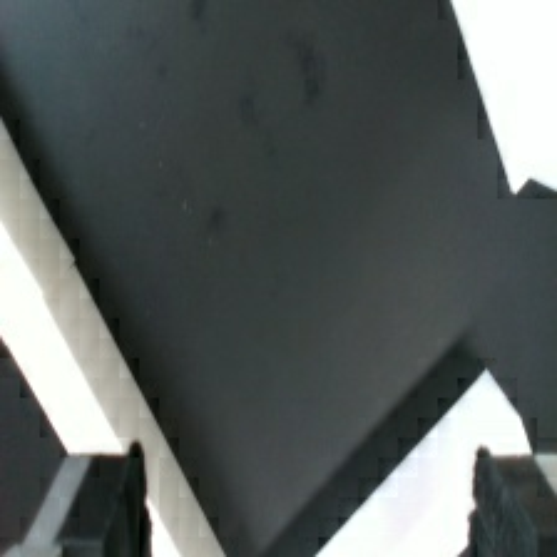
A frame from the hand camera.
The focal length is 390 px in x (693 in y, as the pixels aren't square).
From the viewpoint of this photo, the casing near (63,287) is 18.0 cm away.
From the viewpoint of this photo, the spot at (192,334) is 20.2 cm away.
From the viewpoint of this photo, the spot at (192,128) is 18.5 cm away.
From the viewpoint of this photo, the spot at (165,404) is 20.8 cm away.
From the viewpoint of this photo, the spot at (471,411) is 20.5 cm away.
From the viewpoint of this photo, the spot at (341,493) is 22.1 cm away.
